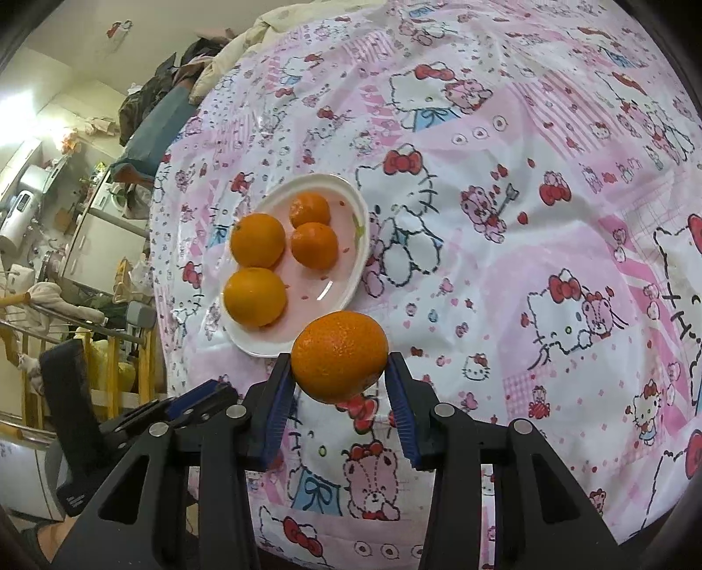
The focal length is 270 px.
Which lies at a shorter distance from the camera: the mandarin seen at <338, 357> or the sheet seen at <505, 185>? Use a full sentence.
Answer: Of the mandarin seen at <338, 357> and the sheet seen at <505, 185>, the shallower in depth is the mandarin.
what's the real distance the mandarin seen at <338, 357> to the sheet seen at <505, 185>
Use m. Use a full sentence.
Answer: Measured in 3D, the distance from the mandarin seen at <338, 357> to the sheet seen at <505, 185> is 0.186 metres.
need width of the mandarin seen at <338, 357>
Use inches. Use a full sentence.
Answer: The breadth of the mandarin seen at <338, 357> is about 1.7 inches.
